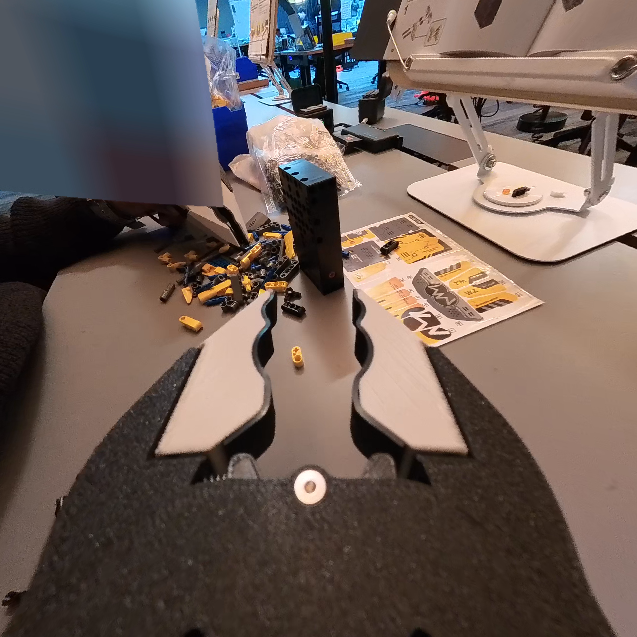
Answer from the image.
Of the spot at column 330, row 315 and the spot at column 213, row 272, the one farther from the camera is the spot at column 213, row 272.
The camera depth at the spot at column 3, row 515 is 163 mm.
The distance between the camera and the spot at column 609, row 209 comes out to 294 mm.
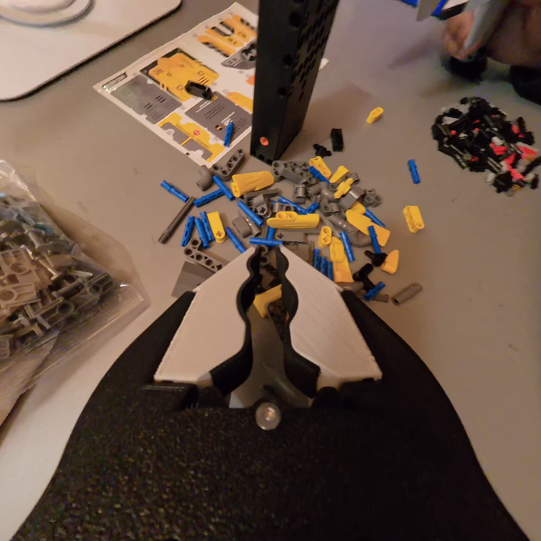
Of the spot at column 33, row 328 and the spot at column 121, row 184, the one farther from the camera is the spot at column 121, row 184.
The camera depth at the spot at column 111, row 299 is 139 mm.
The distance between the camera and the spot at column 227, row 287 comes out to 97 mm.
